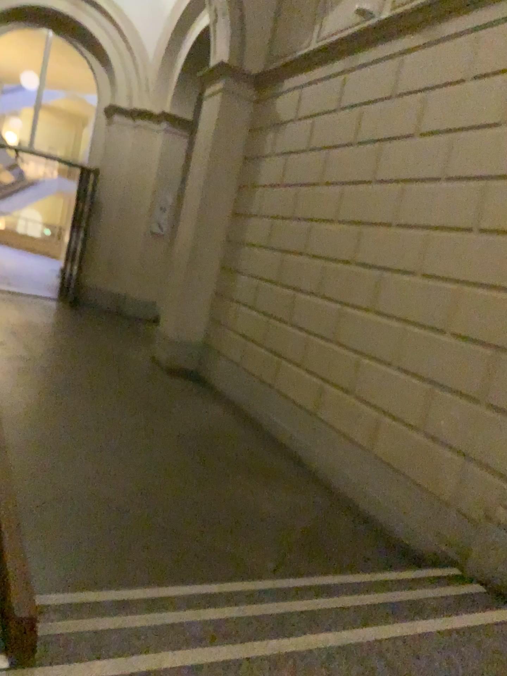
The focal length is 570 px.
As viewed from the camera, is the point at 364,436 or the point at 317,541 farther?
the point at 364,436

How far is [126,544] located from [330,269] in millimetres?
2380

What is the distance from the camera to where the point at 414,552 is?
2.93m

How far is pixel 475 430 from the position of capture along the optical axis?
2.78 metres

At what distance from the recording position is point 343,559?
280 cm

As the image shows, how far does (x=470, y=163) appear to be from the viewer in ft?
9.97

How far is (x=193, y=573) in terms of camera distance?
2.36 meters

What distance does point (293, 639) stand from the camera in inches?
60.4

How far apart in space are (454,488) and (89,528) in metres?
1.77

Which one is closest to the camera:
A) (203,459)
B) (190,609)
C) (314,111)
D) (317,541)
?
(190,609)

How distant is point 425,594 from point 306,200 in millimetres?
3149

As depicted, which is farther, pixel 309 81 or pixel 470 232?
pixel 309 81

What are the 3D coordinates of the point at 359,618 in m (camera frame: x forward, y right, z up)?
(1.94, 0.36, -0.98)

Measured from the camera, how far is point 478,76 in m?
3.07

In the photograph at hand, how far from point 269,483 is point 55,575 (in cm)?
169

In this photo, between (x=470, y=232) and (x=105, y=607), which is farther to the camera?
(x=470, y=232)

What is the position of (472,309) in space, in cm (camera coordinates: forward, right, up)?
(290, 112, 11)

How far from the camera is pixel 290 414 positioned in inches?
169

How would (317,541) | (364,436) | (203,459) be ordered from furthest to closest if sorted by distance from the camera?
(203,459)
(364,436)
(317,541)

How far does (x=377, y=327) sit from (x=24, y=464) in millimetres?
2203

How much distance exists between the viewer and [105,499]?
2.89 meters

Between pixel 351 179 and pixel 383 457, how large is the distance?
1930 millimetres

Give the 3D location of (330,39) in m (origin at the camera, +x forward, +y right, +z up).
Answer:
(4.49, 0.61, 2.30)
